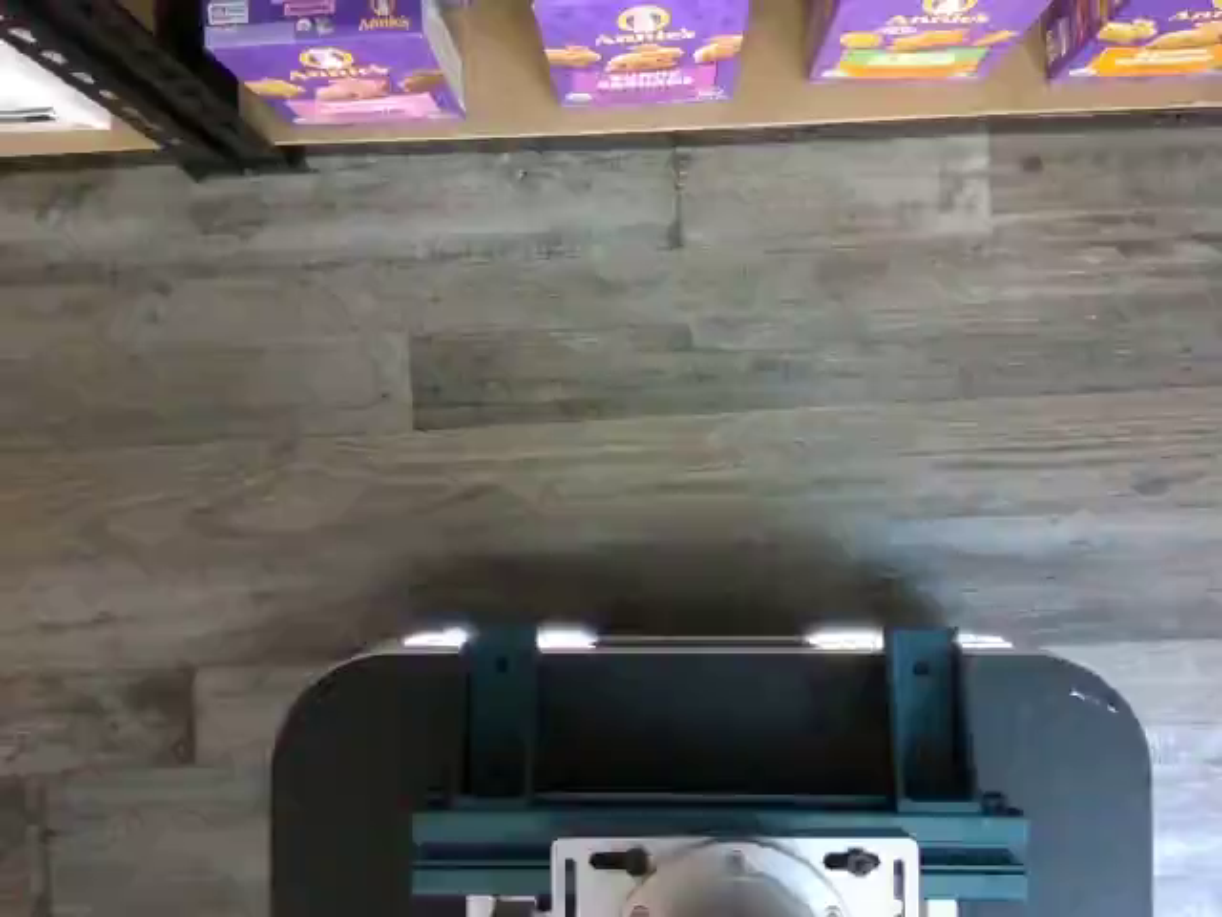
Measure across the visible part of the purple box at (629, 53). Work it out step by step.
Actual size ≈ 13.5 cm
Edges: (547, 53), (737, 53)
Size in the image = 737 − 547 = 190 px
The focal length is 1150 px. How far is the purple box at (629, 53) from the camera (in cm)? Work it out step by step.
Depth = focal length × actual size / size in the image = 1150 × 13.5 / 190 = 81.7 cm
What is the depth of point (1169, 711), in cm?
97.9
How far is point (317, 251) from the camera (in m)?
1.00
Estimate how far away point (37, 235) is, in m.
1.01
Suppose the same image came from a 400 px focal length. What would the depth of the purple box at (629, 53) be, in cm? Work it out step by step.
Depth = focal length × actual size / size in the image = 400 × 13.5 / 190 = 28.4 cm
